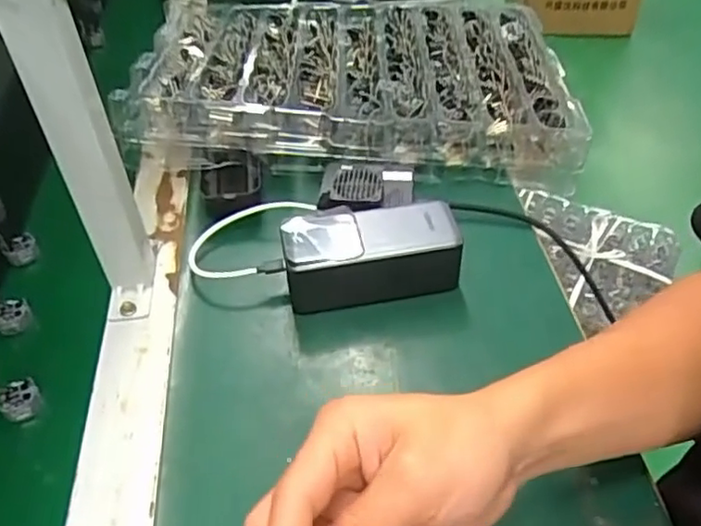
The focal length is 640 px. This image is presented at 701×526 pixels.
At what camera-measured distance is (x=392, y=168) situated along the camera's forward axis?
1.791 ft

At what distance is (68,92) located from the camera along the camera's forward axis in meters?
0.383

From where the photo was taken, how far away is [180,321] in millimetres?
473

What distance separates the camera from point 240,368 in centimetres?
44.0

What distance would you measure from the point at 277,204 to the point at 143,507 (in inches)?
9.90

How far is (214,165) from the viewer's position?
0.560 m

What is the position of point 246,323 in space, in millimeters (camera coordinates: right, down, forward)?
(-76, 45, 477)

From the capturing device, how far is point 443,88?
593mm

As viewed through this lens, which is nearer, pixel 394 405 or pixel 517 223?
pixel 394 405

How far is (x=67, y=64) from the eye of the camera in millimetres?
374

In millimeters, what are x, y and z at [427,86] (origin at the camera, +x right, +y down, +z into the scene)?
(73, -165, 598)

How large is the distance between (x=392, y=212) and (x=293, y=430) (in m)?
0.176

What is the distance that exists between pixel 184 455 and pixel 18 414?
120mm

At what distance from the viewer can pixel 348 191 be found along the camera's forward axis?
0.511 meters

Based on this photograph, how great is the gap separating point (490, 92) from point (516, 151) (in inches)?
2.83

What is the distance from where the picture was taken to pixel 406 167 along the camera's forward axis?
552 millimetres

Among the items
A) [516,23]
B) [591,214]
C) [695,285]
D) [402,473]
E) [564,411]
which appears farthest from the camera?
[591,214]

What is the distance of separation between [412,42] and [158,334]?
0.407 meters

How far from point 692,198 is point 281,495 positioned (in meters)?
2.749

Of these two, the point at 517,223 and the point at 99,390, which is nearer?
the point at 99,390

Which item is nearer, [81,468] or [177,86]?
[81,468]

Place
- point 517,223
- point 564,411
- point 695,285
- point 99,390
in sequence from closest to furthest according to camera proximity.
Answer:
1. point 564,411
2. point 695,285
3. point 99,390
4. point 517,223

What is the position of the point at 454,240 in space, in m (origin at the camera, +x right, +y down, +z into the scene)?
(0.076, -0.016, 0.456)
